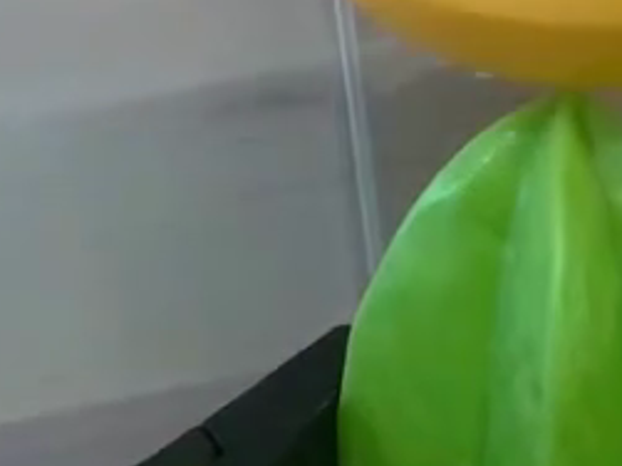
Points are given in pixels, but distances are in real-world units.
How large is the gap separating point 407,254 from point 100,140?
5.1cm

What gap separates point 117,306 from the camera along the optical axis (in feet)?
0.400

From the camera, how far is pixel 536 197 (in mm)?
80

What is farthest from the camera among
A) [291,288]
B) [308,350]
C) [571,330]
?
[291,288]

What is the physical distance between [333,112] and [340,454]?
0.152 ft

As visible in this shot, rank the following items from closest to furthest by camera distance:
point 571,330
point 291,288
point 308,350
point 571,330 → point 308,350 → point 291,288

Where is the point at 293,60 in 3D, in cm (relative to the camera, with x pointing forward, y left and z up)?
(10.9, 0.2, 2.3)

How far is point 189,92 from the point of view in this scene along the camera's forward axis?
11.2cm

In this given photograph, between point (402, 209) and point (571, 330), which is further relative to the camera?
point (402, 209)

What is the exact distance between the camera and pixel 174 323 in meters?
0.121

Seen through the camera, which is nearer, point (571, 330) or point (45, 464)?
point (571, 330)

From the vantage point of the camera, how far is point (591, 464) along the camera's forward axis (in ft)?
0.239

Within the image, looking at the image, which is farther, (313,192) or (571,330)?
(313,192)

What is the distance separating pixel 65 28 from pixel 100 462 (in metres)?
0.063

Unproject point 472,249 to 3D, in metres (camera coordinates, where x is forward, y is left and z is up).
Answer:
(0.082, -0.017, -0.002)

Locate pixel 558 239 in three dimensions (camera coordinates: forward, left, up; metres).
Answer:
(0.077, -0.025, -0.001)

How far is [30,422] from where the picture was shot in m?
0.129

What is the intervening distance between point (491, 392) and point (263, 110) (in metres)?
0.052

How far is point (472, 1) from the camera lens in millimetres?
76

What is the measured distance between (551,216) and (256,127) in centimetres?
4.8

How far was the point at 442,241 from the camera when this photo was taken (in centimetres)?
8.3

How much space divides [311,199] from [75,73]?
0.035 metres

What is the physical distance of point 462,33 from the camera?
0.080 m
